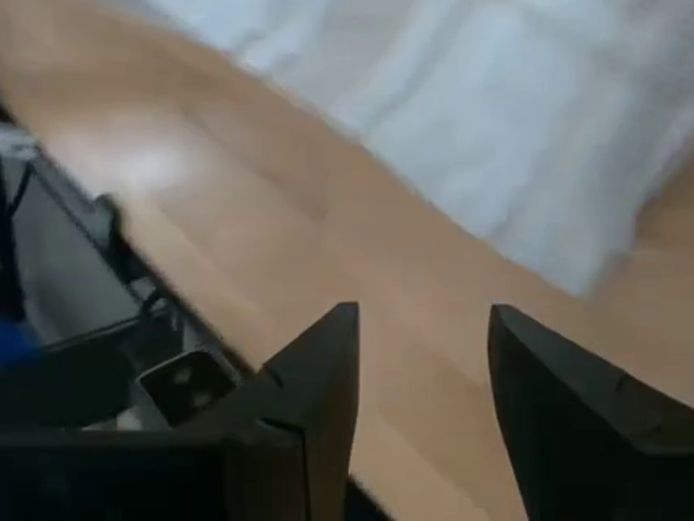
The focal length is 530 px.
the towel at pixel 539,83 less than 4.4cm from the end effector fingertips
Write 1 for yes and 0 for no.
0
